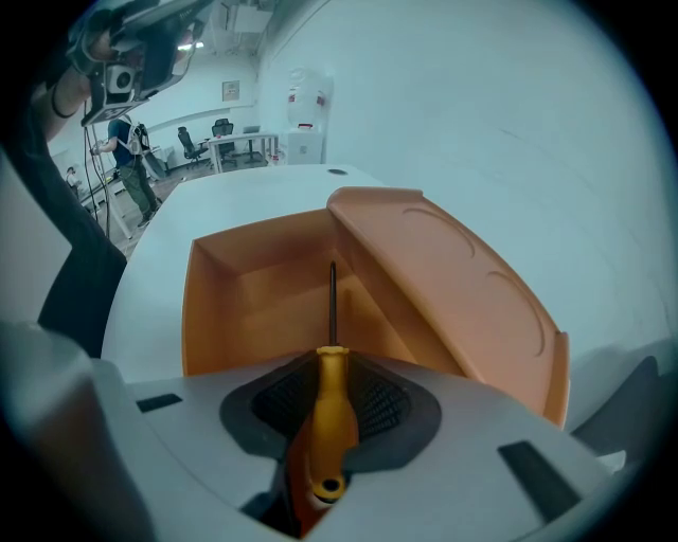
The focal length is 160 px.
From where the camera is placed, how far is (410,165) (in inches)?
22.65

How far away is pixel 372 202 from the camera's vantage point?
0.506ft

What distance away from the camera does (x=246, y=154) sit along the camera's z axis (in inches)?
122.26

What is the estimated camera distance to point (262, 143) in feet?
8.727

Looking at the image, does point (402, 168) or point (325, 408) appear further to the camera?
point (402, 168)

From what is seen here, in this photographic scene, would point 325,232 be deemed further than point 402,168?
No

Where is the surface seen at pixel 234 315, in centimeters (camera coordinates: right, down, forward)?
(-9.2, 3.9, 12.7)

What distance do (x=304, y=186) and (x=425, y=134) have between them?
1.792ft

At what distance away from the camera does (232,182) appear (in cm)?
34.6

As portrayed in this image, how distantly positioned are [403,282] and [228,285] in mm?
158

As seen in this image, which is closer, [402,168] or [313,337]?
[313,337]

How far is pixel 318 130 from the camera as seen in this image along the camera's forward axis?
3.131 ft

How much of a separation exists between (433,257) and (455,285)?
27 millimetres

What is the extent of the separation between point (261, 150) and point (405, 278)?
4310 mm

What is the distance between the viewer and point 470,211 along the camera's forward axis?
0.440 metres

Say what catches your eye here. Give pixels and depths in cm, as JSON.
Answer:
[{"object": "single lid", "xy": [456, 297], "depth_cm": 9.1}]

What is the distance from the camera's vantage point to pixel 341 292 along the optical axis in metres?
0.159

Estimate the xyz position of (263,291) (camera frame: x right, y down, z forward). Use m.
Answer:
(-0.071, 0.019, 0.146)
